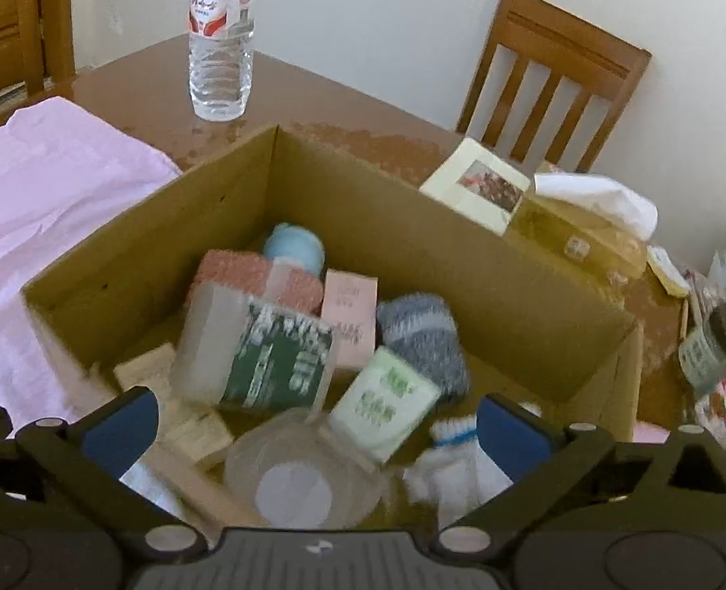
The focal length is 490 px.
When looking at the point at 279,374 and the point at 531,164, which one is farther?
the point at 531,164

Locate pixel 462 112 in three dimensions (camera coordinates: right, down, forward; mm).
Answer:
(246, -436, 1128)

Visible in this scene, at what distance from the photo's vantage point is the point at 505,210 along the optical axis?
0.49 m

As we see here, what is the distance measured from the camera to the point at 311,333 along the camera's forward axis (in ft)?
0.88

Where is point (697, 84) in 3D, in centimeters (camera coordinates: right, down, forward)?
(76.8, -46.0, 86.1)

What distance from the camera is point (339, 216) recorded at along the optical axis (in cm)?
34.2

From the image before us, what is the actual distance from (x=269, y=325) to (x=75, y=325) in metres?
0.11

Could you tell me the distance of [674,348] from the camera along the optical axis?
437 millimetres

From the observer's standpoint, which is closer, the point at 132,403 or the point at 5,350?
the point at 132,403

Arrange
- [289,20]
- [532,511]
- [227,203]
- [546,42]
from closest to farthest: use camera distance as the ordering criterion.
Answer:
[532,511] < [227,203] < [546,42] < [289,20]

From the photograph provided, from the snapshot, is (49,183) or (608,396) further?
(49,183)

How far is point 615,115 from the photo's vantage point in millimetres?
973

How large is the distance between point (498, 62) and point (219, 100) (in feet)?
2.67

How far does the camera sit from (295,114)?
0.57 metres

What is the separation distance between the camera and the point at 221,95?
473mm

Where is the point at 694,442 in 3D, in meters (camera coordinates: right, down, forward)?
(0.063, 0.028, 0.076)

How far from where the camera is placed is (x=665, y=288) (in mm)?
500

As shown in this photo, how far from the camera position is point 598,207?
0.39 metres

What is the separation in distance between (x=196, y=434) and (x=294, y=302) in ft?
0.34

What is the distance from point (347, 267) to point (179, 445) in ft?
0.58

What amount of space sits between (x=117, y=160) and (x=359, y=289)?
0.27 meters

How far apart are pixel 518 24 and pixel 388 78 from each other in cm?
39.1

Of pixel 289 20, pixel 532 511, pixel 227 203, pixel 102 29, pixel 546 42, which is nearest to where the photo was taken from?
pixel 532 511
